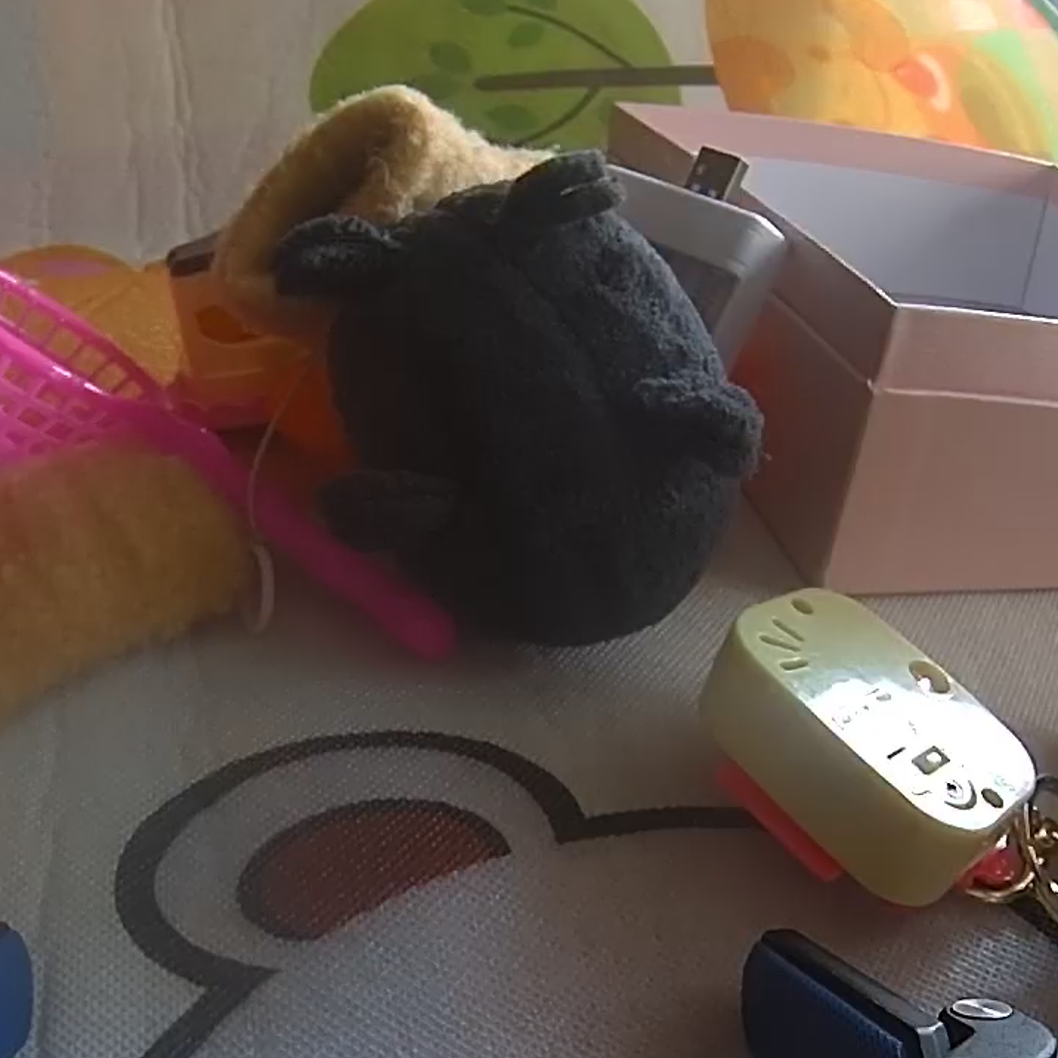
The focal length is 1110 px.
the black plush toy aperture needed (m) = 0.066
sensor-to-black plush toy distance (m) = 0.176
the yellow fuzzy plush near <0, 584> / the tan plush near <386, 157> distance (m) = 0.108
